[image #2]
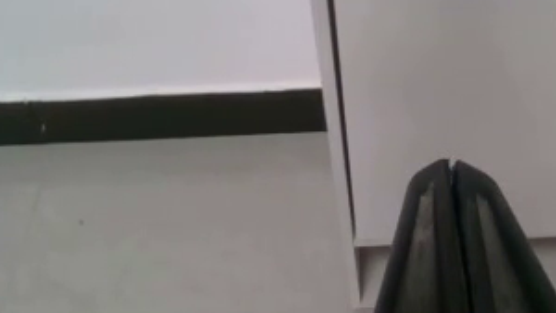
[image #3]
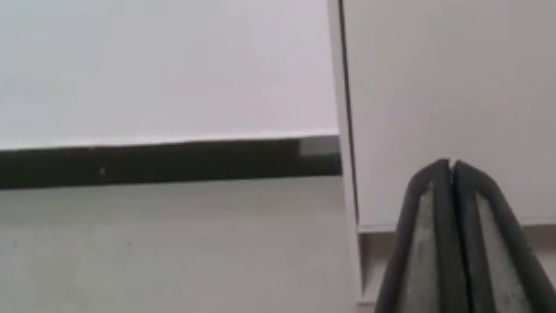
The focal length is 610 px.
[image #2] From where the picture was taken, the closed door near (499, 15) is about 362 millimeters away.
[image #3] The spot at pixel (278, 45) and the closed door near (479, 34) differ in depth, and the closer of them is the closed door near (479, 34).
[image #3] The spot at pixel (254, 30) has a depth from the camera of 879 millimeters.
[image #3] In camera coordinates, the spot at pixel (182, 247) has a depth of 924 millimeters.
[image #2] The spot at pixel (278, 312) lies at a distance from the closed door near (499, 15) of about 441 millimeters.
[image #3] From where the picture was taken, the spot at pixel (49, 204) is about 1034 millimeters away.
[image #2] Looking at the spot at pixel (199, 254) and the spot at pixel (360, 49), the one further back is the spot at pixel (199, 254).
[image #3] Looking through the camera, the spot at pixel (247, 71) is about 917 millimeters away.
